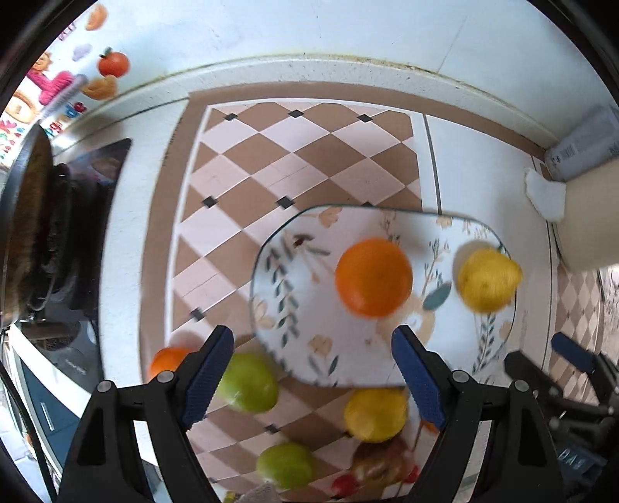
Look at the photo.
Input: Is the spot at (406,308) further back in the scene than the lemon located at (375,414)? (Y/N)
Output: Y
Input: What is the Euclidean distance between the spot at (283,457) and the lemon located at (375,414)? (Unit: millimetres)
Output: 99
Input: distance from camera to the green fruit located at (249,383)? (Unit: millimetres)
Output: 172
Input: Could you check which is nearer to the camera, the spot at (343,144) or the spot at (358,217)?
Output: spot at (358,217)
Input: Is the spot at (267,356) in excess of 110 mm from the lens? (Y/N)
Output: Y
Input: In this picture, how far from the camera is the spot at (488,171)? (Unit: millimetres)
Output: 236
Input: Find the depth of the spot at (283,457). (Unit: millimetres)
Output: 168
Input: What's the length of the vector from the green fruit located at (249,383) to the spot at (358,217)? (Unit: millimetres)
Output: 171
